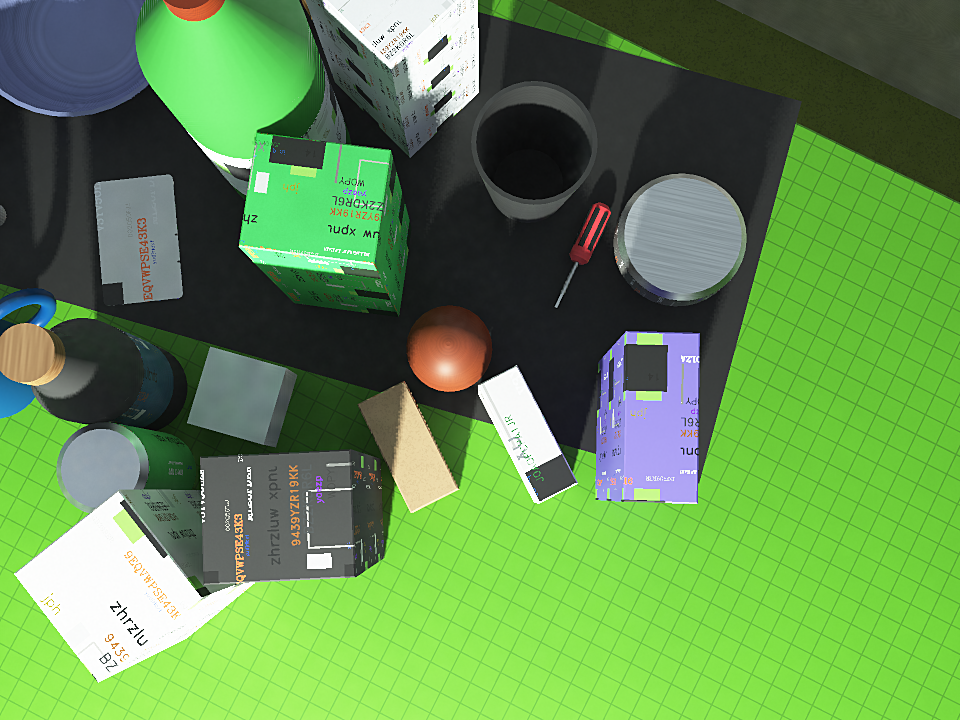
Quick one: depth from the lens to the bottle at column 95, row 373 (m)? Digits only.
0.719

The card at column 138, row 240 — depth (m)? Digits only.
0.898

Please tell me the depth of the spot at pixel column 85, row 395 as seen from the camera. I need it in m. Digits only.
0.722

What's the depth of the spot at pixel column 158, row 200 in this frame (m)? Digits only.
0.900

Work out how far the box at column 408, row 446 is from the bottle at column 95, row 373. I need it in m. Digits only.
0.213

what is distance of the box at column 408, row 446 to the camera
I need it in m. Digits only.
0.846

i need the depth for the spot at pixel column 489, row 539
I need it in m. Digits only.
0.878

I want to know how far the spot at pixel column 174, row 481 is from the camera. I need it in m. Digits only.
0.820

